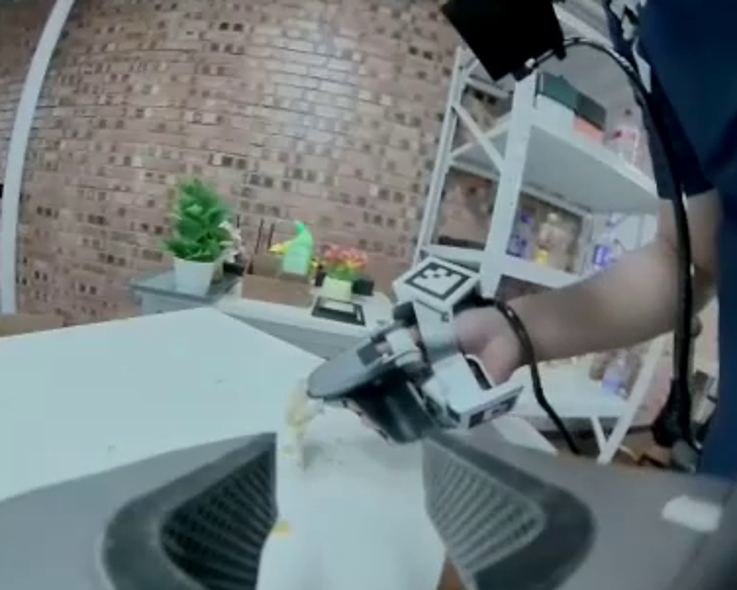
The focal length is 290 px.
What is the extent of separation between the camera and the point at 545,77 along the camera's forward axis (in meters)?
0.69

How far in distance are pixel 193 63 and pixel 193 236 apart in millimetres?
1080

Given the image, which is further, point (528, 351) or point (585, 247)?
point (585, 247)

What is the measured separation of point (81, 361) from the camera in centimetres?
29.5

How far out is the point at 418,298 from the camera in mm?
269

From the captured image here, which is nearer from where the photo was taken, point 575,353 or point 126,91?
point 575,353

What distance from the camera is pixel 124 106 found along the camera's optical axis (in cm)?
98.0

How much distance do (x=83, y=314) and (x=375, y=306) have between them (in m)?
1.52

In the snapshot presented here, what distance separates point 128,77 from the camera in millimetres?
947

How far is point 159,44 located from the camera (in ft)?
3.08

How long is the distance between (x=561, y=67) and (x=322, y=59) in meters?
1.00

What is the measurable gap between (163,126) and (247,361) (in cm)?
129.0

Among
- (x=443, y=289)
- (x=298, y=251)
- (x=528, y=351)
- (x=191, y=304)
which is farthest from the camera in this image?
(x=298, y=251)

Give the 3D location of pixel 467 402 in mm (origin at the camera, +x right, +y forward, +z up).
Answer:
(73, 206, -78)

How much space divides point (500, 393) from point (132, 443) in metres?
0.33

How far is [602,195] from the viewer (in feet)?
3.49

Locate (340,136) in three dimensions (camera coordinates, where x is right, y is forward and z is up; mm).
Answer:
(-116, 1193, 698)

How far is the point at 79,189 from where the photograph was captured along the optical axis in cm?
102.1

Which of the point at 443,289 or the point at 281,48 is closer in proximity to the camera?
the point at 443,289

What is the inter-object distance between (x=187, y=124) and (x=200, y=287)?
3.081ft

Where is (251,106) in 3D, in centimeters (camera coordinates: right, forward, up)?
(-50.1, 110.1, 83.4)

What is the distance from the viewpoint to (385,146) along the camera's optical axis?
1232mm

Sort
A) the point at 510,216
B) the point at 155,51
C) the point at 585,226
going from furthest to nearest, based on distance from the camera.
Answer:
the point at 585,226
the point at 155,51
the point at 510,216
